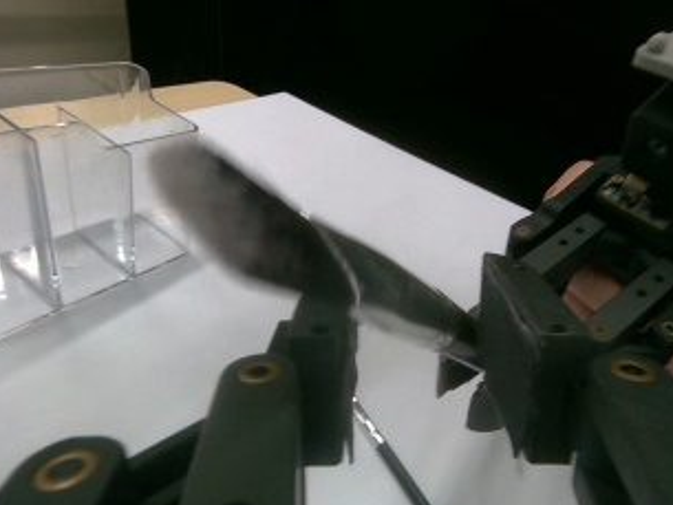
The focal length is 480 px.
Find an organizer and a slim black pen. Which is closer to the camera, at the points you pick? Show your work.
Organizer: at (40, 221), depth ≈ 20.9 cm
Slim black pen: at (371, 431), depth ≈ 23.6 cm
Depths: 20.9 < 23.6
Answer: organizer
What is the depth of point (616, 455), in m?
0.06
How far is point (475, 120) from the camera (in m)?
0.92
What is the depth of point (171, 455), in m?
0.07
